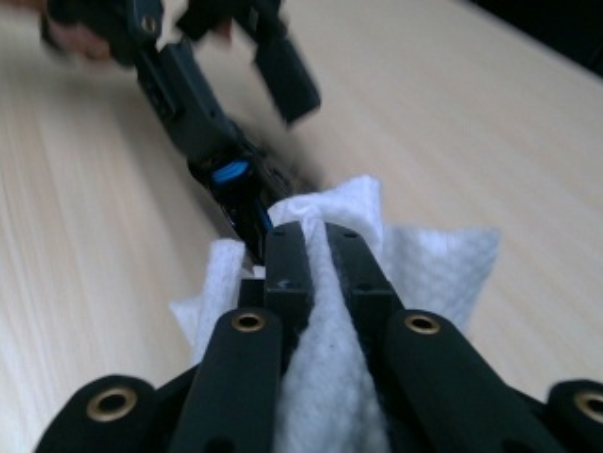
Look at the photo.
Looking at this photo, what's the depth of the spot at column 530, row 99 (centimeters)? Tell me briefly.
The range from the camera to the spot at column 530, row 99 is 39.9 centimetres.
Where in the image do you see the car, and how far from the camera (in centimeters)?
I don't see the car anywhere in the frame.
